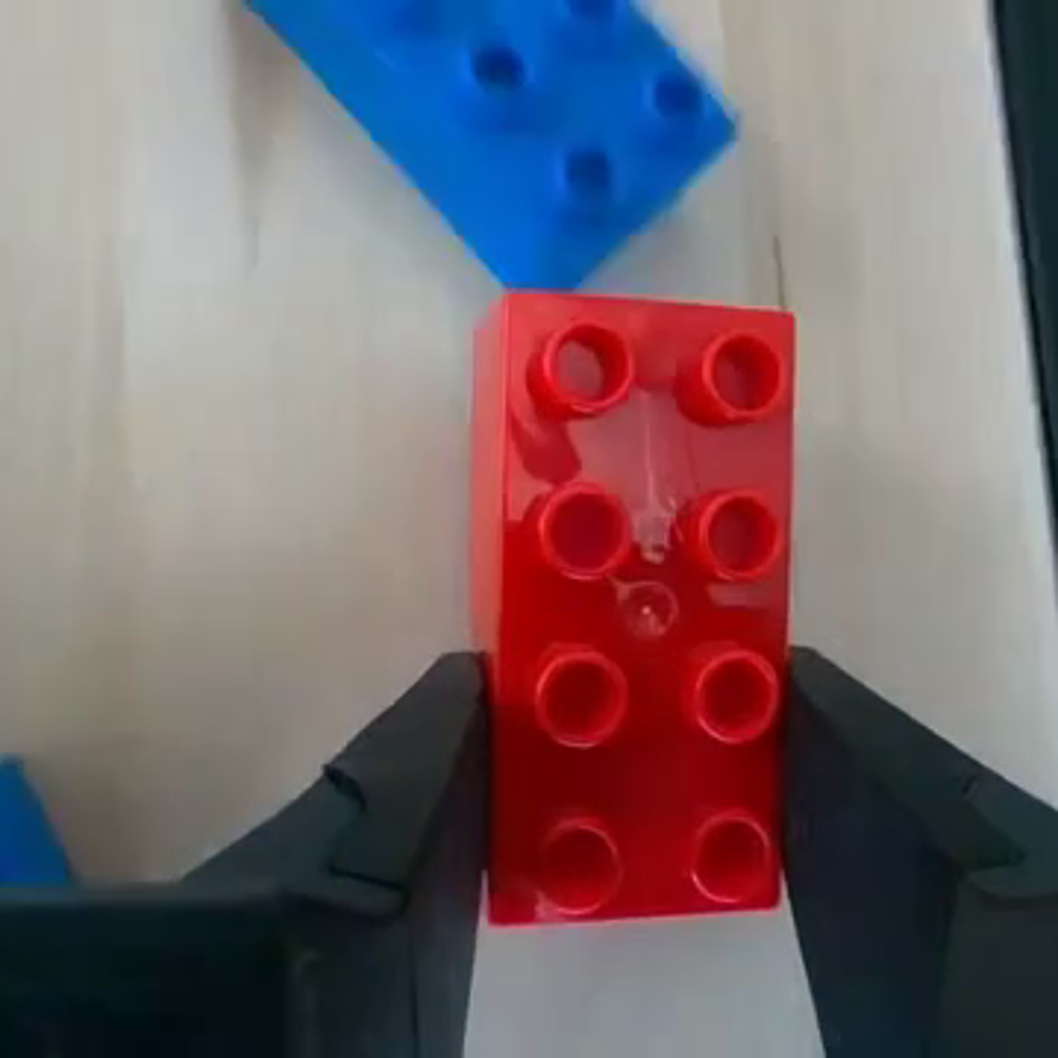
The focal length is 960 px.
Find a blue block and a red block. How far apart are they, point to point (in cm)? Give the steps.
Blue block: pixel (530, 101), depth ≈ 10.9 cm
Red block: pixel (630, 489), depth ≈ 9.7 cm
Difference across the image ≈ 4.6 cm
Depth difference = 10.9 - 9.7 = 1.2 cm
Straight-line distance = √(difference across the image² + depth difference²) = √(4.6² + 1.2²) = 4.8 cm
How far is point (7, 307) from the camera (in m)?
0.110
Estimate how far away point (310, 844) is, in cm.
6.4
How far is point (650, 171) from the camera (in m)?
0.112
